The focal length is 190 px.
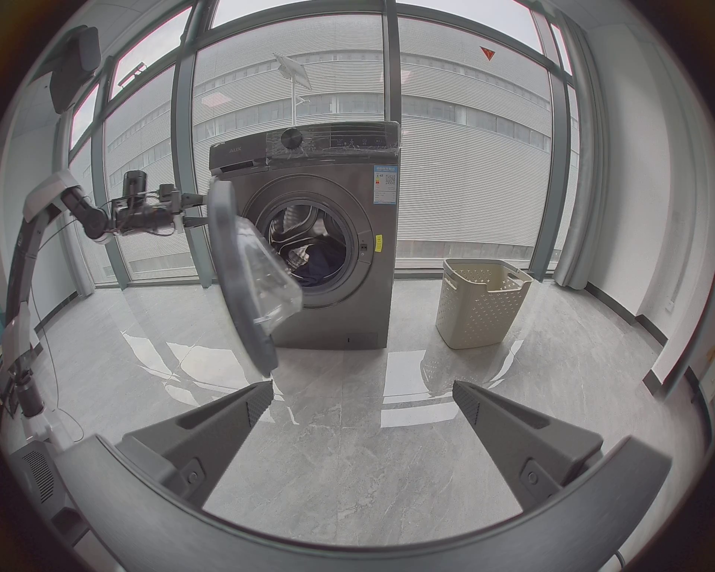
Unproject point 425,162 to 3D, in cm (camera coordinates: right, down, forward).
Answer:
(43.3, -79.7, 108.3)

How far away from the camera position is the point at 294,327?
761 mm

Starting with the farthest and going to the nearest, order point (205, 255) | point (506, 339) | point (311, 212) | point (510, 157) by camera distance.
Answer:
point (205, 255) → point (510, 157) → point (506, 339) → point (311, 212)

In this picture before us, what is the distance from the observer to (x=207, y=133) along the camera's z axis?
93.2cm

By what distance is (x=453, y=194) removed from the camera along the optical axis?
1195mm

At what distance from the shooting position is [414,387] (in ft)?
2.140

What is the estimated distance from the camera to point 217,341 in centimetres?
84.3

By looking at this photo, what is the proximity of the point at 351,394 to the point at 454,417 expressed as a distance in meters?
0.370

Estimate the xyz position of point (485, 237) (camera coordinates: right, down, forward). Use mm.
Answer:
(1027, -389, 1369)

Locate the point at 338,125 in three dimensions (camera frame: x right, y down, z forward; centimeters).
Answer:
(-5.3, -43.1, 42.9)

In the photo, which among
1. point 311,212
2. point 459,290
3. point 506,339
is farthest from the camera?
point 506,339

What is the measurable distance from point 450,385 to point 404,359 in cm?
21.3

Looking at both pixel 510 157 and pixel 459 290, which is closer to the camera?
pixel 459 290

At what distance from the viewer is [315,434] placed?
0.503 m

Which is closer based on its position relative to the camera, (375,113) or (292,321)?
(292,321)

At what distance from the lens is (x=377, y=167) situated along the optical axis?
0.484m

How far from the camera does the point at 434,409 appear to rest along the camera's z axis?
1.863 feet

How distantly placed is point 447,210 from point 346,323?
109.4cm

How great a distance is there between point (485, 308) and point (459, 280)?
0.165 meters

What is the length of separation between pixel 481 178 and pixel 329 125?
4.060 ft

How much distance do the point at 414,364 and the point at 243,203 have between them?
34.03 inches

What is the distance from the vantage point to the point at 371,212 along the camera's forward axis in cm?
54.8

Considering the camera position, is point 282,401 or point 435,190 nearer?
point 282,401
